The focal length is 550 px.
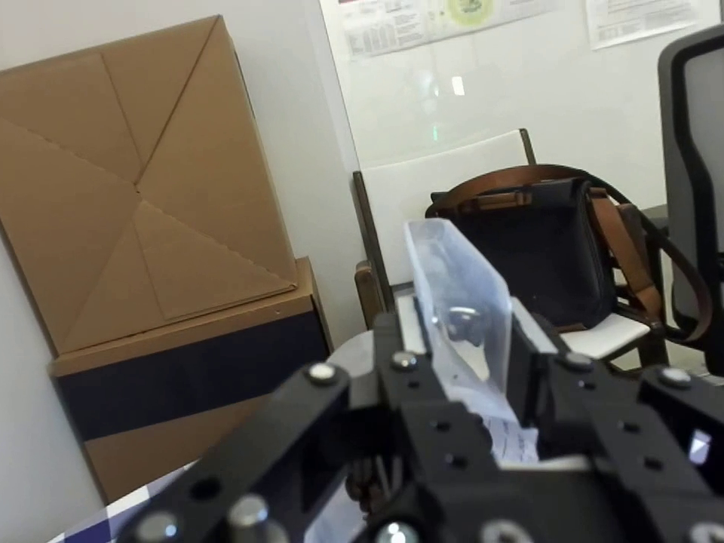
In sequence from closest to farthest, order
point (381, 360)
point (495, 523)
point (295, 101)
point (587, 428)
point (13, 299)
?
1. point (495, 523)
2. point (587, 428)
3. point (381, 360)
4. point (13, 299)
5. point (295, 101)

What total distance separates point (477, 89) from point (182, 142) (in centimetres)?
146.1

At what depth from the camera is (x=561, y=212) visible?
1315mm

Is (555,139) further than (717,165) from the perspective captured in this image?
Yes

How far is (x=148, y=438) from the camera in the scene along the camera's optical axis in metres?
1.238

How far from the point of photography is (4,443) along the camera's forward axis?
100.2 centimetres

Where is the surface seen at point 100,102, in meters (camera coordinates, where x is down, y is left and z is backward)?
(-0.344, 0.532, -1.119)

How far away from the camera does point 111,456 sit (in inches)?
49.13

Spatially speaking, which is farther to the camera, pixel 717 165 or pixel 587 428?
pixel 717 165

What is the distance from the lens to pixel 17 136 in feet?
3.661

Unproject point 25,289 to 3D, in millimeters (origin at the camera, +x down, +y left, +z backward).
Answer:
(39, 741, -1206)

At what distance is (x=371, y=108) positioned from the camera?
2210 millimetres

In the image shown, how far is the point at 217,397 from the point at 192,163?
51.2cm

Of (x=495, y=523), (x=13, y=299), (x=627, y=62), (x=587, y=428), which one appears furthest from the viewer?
(x=627, y=62)

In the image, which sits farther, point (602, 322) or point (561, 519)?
point (602, 322)

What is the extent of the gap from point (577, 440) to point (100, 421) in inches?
52.02

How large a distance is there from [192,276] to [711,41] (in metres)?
1.227

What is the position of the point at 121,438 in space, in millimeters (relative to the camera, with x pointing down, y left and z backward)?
(377, 543, -1238)

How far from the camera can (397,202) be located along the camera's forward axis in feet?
5.237

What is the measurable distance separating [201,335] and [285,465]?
1.148 metres

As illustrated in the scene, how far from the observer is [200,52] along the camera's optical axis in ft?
3.679

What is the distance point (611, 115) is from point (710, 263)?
1.226 meters

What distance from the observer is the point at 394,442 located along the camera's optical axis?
117 mm
